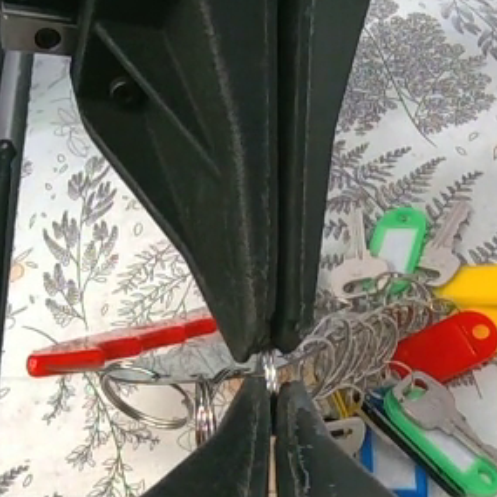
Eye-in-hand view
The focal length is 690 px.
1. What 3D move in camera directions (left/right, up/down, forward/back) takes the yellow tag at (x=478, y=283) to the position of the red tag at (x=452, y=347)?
2cm left / 2cm down / 3cm back
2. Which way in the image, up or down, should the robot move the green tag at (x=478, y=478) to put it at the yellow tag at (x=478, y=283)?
up
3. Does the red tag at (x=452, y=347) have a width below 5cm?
yes
